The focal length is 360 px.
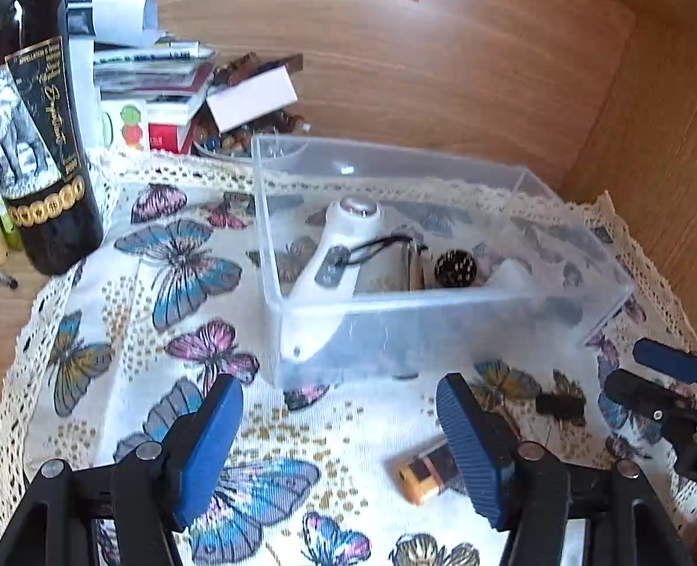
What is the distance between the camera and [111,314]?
184 mm

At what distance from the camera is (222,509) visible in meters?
0.128

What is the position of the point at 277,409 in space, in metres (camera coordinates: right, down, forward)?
(-0.036, 0.064, 0.171)

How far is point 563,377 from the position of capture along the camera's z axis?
0.226 m

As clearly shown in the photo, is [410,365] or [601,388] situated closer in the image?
[410,365]

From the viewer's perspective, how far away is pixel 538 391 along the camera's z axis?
0.694 feet

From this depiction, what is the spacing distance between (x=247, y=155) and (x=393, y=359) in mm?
199

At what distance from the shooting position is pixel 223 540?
0.388ft

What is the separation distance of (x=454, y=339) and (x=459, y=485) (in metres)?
0.079

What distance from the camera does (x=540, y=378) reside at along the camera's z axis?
0.724 ft

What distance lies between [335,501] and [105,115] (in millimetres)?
288

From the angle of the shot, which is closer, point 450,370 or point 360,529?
point 360,529

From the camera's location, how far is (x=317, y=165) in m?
0.279

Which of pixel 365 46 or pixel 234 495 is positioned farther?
pixel 365 46

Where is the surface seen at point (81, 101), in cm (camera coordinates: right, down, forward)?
(-18.2, -12.6, 17.0)

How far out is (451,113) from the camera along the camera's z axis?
0.379 meters

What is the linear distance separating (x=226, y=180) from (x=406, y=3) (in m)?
0.255

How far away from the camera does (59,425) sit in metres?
0.125

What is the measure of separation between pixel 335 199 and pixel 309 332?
19.9 cm

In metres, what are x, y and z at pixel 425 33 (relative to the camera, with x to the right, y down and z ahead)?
(0.082, -0.263, 0.304)

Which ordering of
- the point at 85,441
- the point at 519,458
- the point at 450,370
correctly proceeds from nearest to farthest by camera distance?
the point at 519,458
the point at 85,441
the point at 450,370

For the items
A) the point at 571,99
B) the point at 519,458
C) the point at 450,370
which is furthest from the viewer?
the point at 571,99

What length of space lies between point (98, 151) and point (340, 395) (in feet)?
0.786
